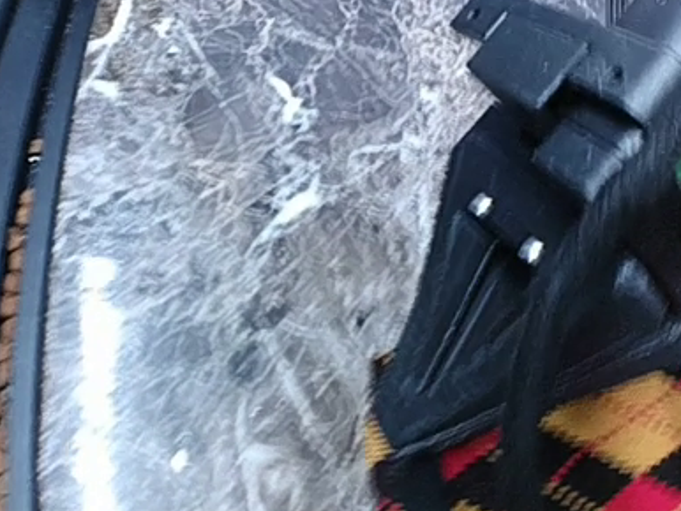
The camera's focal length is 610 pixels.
- distance camera the point at x=568, y=141
- 3.8 inches
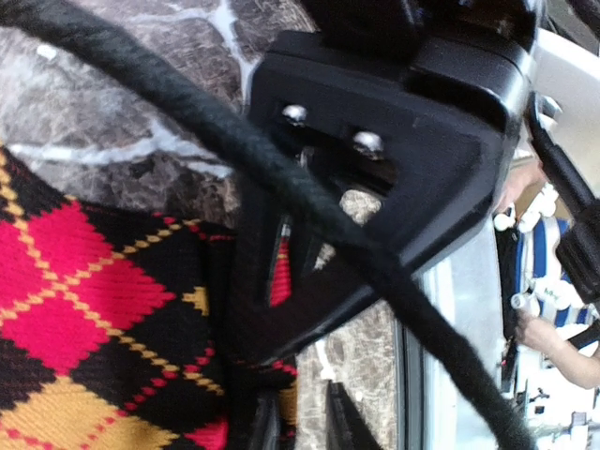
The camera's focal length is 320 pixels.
- distance camera the point at x=425, y=102
- 2.1 inches
